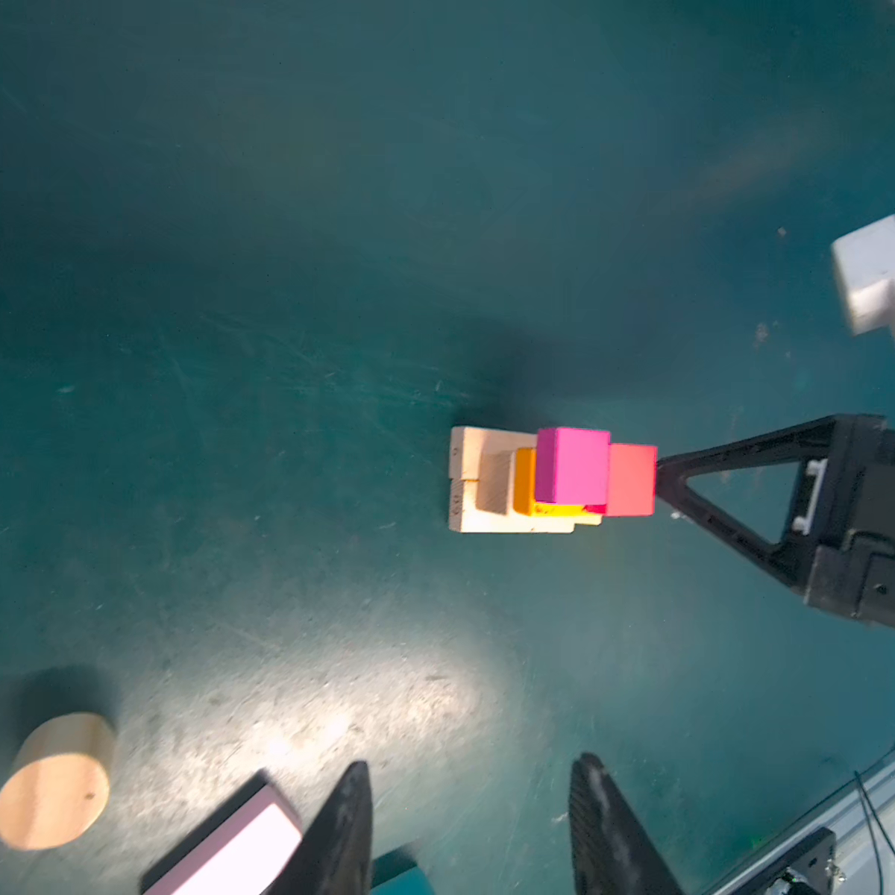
A vertical line sweeps across the photo from left to right. Which does it reach last, the tan cylinder at (50,803) or the pink block at (572,452)?
=> The pink block.
If this image were a map with north pointing down, which of the pink block at (572,452) or the tan cylinder at (50,803) would lie further north?
=> The tan cylinder.
As the wrist camera sees it, which direction, left or right, takes the gripper away from contact with the tan cylinder at (50,803)?
=> Right.
